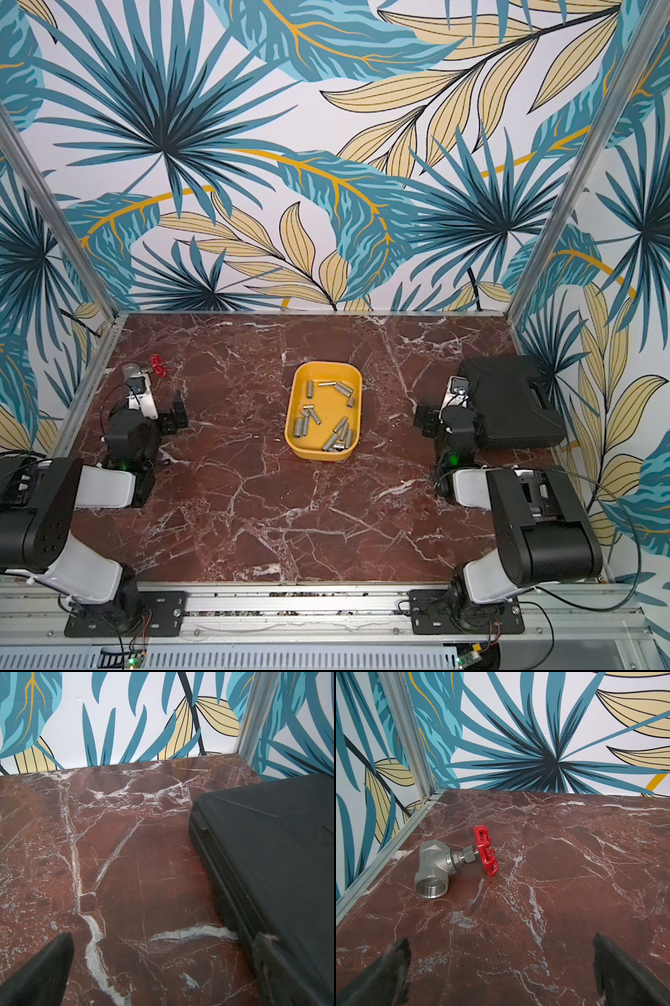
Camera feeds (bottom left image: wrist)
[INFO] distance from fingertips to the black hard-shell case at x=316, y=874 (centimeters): 13.6
